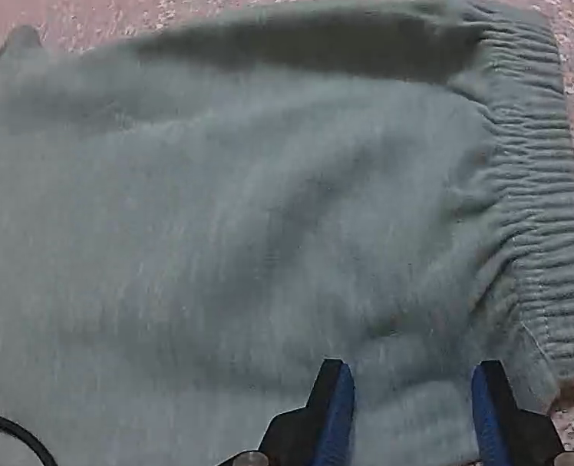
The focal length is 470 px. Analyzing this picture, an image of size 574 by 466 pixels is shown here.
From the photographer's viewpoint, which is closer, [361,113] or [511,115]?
[511,115]

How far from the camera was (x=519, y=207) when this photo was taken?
0.375 ft

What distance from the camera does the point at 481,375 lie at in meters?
0.10

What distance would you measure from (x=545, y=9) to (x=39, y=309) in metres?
0.26

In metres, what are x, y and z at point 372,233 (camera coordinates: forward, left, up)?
(0.132, -0.024, 0.000)

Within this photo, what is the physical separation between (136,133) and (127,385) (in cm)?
9.9

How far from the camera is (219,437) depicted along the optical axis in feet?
0.39

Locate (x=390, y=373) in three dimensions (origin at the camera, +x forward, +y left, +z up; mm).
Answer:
(115, -26, -36)

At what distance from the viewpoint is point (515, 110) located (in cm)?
12.9

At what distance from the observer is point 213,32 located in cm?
18.7

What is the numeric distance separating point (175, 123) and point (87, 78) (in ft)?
0.24

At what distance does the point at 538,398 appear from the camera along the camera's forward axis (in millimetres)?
97

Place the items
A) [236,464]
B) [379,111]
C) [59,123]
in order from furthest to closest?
[59,123], [379,111], [236,464]

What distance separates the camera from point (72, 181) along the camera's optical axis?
181 millimetres

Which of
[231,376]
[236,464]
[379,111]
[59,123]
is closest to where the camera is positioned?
[236,464]

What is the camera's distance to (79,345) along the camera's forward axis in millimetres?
143

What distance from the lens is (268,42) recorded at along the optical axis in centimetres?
17.9

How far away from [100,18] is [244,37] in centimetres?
15.9

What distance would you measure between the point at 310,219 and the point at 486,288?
2.17 inches

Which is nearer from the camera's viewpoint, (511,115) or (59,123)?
(511,115)

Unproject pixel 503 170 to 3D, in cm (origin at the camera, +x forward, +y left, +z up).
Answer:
(12.1, -6.0, 1.8)
